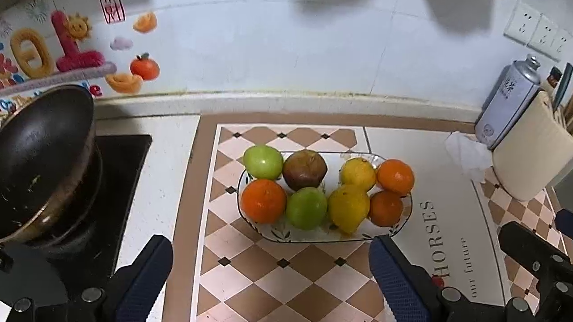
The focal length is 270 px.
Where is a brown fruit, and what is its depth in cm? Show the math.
Pixel: (304, 170)
Edges: (283, 177), (325, 163)
Size in the image = √((325 - 283)² + (177 - 163)²) = 44 px
Physical size ≈ 6.6 cm
Distance from the camera = focal length × physical size / size in the image = 270 × 6.6 / 44 = 40.5 cm
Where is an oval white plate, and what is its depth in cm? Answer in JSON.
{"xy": [314, 236], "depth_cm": 38.2}
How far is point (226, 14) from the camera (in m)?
0.391
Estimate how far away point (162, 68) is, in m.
0.473
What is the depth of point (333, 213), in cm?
36.6
